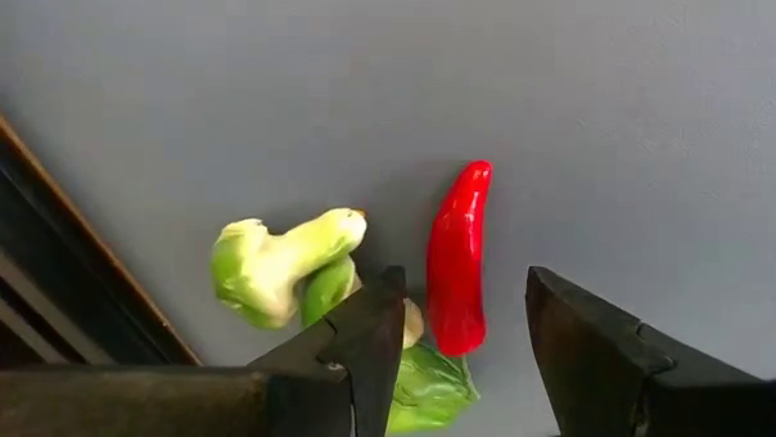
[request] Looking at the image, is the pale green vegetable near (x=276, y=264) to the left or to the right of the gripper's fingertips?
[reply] left
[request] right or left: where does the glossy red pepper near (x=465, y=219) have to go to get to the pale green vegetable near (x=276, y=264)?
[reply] left
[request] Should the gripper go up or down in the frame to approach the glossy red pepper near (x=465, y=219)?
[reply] up
